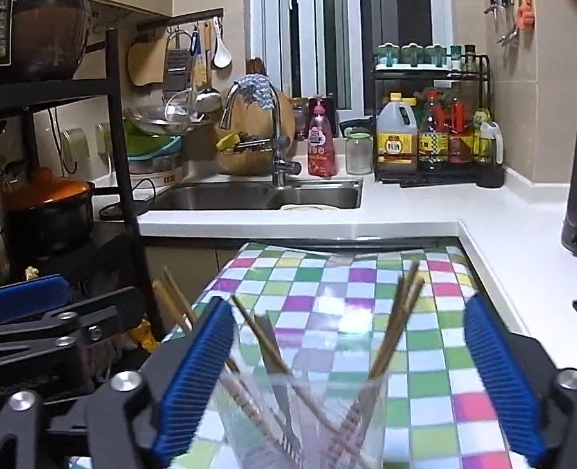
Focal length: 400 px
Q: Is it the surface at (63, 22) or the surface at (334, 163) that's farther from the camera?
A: surface at (334, 163)
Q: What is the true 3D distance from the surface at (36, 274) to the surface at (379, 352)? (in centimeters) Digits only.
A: 72.1
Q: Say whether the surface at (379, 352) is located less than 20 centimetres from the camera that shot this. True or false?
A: false
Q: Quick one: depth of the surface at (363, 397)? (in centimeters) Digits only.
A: 28.0
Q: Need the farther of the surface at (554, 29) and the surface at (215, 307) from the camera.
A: surface at (554, 29)
